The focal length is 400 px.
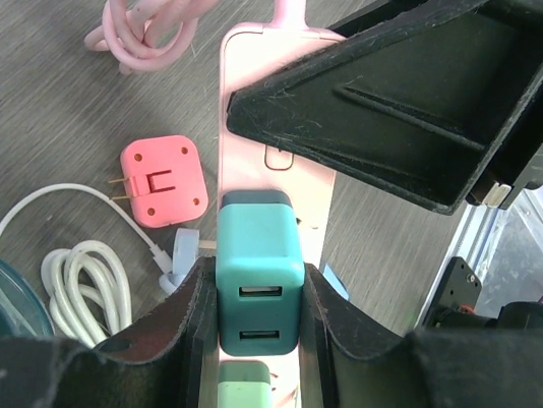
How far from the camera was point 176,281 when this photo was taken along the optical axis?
0.917 feet

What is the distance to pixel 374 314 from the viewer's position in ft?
1.412

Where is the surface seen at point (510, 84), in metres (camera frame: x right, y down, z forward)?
(0.068, -0.034, 0.114)

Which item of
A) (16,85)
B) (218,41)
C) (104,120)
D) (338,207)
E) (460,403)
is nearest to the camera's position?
(460,403)

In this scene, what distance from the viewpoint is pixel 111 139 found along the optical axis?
0.291 meters

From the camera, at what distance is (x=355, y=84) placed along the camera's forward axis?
124 mm

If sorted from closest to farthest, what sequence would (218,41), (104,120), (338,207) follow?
1. (104,120)
2. (218,41)
3. (338,207)

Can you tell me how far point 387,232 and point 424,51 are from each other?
1.157 feet

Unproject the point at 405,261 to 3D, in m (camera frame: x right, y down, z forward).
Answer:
(0.156, 0.068, 0.464)

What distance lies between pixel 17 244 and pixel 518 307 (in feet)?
1.428

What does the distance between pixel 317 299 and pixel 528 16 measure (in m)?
0.093

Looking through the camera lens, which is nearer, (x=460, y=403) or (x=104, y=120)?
(x=460, y=403)

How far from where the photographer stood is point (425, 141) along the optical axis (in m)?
0.130

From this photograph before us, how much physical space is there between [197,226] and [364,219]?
0.193m

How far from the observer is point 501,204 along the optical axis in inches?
5.18

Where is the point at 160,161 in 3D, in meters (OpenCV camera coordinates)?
(-0.082, -0.031, 0.294)

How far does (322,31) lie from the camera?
0.127 metres

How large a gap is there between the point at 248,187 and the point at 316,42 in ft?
0.176

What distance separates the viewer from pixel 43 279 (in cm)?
25.3

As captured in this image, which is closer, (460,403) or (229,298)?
(460,403)

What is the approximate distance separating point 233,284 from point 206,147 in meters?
0.232

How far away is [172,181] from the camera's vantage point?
29.8cm

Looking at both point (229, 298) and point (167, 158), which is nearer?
point (229, 298)
